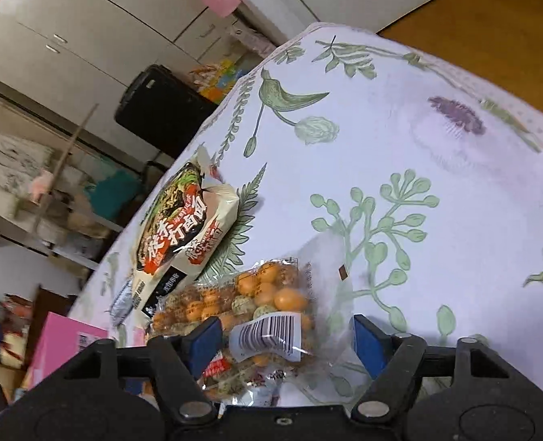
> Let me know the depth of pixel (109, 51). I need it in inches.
Approximately 52.1 inches.
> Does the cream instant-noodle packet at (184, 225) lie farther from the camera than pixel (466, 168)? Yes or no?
Yes.
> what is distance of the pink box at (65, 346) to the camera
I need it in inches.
Approximately 13.3 inches.
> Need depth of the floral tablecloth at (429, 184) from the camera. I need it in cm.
Approximately 16.0 centimetres.
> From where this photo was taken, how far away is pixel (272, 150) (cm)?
Approximately 27.8 centimetres.
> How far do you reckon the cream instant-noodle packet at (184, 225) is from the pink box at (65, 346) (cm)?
Approximately 29.2 centimetres.
